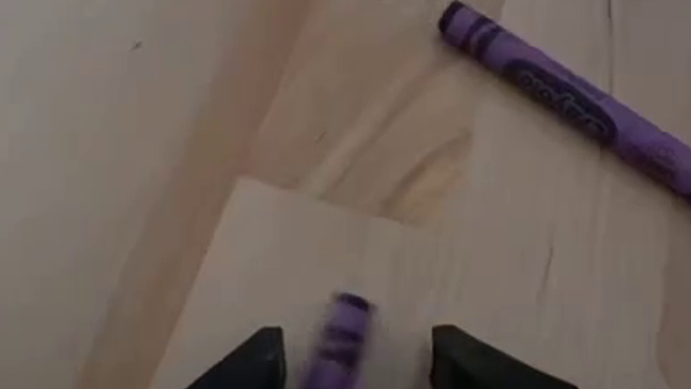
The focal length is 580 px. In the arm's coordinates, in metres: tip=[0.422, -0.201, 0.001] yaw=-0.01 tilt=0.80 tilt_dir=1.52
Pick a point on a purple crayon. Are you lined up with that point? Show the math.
Purple crayon: pixel (325, 370)
Going straight down, the gripper lands at: (364, 361)
Gap right in the picture ≈ -0.007 m
Gap up in the picture ≈ -0.002 m
Picture right, in the arm's axes = (cos(yaw), sin(yaw)) = (cos(-0.01), sin(-0.01)) = (1.000, -0.010)
Picture up, in the arm's axes = (-sin(yaw), cos(yaw)) = (0.010, 1.000)
Move = gap right × picture right + gap up × picture up = -0.007 × (1.000, -0.010) + (-0.002) × (0.010, 1.000) = (-0.007, -0.002) m
Goal = tip + move = (0.422, -0.201) + (-0.007, -0.002) = (0.415, -0.203) m
Length of the move = √((-0.007)² + (-0.002)²) = 0.007 m
Lined up (within 0.02 m)? 0.007 < 0.02, so yes
